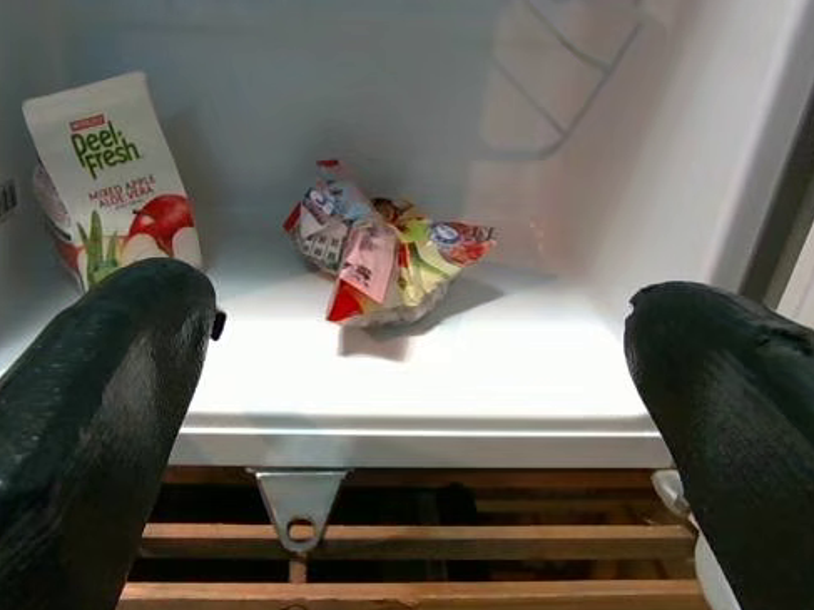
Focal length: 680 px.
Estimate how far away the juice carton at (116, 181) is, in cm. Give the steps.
True size ≈ 7.2 cm
Opposite edges: (42, 202), (176, 166)
Size in pixels = √((176 - 42)² + (202 - 166)²) = 139 px
Distance = focal length · true size / size in pixels = 680 · 7.2 / 139 = 35.2 cm
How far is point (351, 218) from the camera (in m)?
0.384
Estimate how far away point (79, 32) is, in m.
0.406
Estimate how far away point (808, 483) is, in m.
0.064
